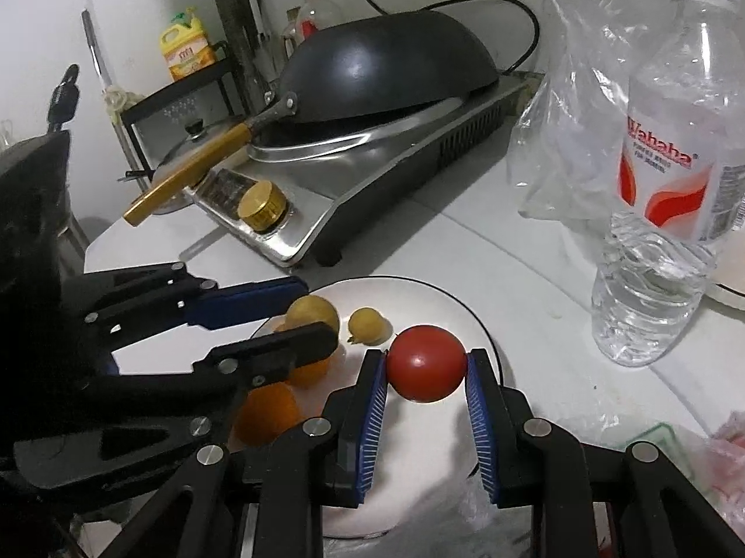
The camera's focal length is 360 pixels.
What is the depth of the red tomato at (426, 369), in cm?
12.2
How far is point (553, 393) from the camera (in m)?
0.20
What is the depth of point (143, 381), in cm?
8.9
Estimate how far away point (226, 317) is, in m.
0.15
